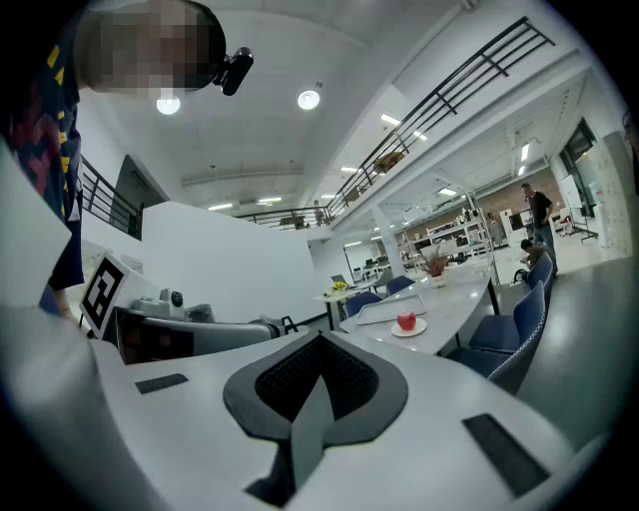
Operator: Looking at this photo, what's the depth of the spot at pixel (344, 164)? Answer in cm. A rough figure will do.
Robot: 540 cm
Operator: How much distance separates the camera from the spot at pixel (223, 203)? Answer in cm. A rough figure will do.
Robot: 647 cm
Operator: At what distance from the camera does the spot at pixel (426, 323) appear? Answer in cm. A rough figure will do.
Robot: 54 cm
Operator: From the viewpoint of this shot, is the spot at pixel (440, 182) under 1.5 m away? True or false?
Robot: False
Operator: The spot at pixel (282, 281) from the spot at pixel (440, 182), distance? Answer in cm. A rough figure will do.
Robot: 493 cm
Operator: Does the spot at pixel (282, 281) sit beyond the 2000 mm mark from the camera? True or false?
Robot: True
